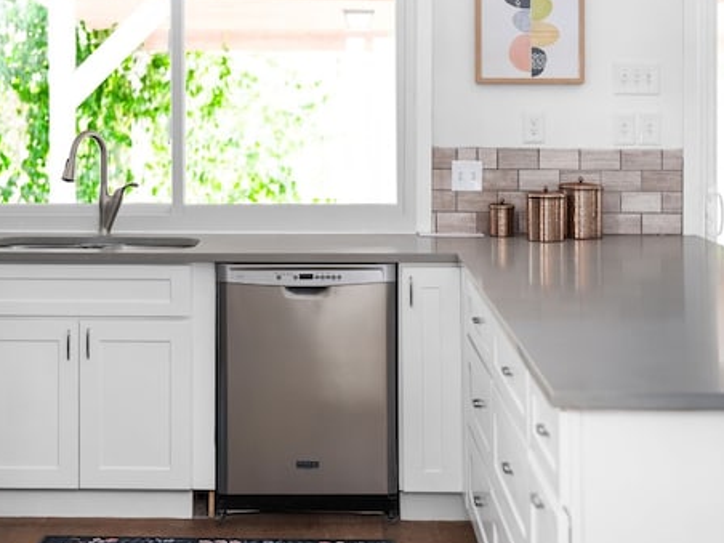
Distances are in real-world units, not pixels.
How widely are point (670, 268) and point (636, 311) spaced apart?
0.91 meters

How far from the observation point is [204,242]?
14.6ft

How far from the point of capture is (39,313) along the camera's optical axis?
13.4ft

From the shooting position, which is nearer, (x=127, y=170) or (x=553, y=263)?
(x=553, y=263)

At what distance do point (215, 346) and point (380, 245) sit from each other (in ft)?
2.04

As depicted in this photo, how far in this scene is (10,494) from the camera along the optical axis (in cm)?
418

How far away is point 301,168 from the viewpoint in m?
4.72

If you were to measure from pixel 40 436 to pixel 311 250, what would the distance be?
101cm

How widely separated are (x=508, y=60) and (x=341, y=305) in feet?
3.74

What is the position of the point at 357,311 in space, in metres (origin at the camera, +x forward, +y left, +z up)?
(4.09, 0.01, -0.12)

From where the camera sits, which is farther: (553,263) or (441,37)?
(441,37)

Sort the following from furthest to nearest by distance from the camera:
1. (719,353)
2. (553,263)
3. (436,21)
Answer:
(436,21) > (553,263) > (719,353)

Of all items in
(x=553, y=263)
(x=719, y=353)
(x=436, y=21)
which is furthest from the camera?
(x=436, y=21)

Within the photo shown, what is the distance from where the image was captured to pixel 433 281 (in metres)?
4.13

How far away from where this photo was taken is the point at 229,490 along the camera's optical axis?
4.14 m

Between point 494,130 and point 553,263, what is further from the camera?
point 494,130

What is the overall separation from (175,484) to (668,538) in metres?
2.40

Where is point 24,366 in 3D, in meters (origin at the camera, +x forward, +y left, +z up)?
(4.09, 1.03, -0.29)

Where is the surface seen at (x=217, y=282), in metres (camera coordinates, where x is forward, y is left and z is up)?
(4.11, 0.44, -0.03)

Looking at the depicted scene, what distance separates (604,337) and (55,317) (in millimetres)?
2084

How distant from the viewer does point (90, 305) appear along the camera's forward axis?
13.4 feet

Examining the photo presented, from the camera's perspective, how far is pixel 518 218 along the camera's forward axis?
185 inches

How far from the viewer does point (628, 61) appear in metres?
4.65
